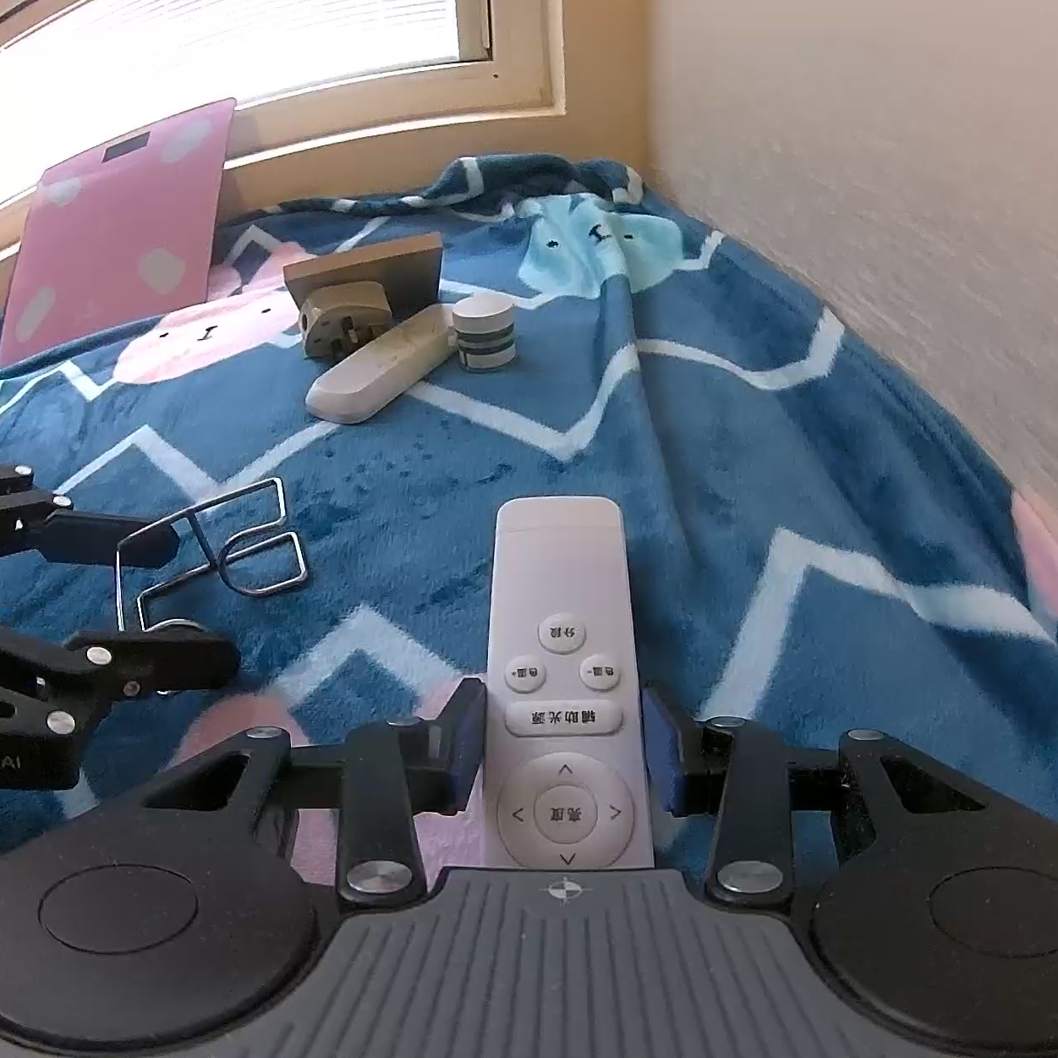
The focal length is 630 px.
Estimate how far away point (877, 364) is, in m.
0.245
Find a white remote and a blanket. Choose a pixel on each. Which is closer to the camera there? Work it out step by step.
White remote: at (563, 781), depth ≈ 12.2 cm
Blanket: at (835, 563), depth ≈ 19.9 cm
Depths: 12.2 < 19.9
Answer: white remote
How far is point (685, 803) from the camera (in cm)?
9.4
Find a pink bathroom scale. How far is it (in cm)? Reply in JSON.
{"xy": [117, 243], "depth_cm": 42.5}
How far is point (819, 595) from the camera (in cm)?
19.1
